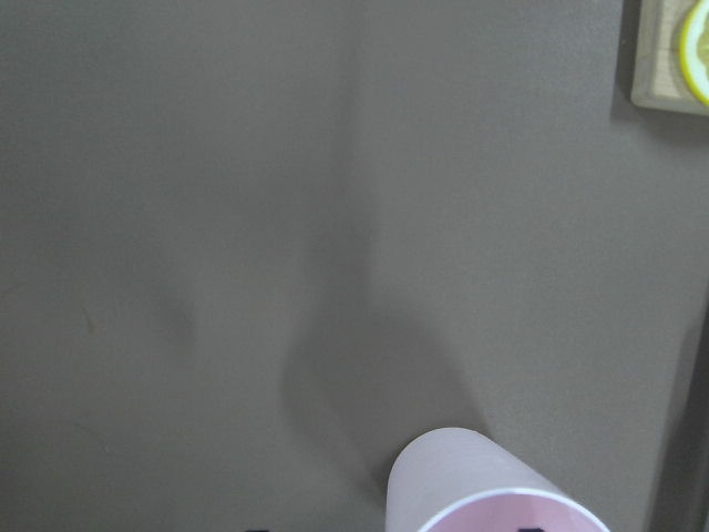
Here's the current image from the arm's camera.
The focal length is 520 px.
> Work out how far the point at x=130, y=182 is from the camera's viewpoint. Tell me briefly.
About 0.223 m.
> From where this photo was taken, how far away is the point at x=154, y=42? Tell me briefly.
0.221 m from the camera.
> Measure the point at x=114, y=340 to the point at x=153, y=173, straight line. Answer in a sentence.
I'd say 0.075 m.
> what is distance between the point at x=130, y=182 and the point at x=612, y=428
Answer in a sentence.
It's about 0.245 m.
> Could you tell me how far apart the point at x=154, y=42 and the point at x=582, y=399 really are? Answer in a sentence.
My estimate is 0.248 m.
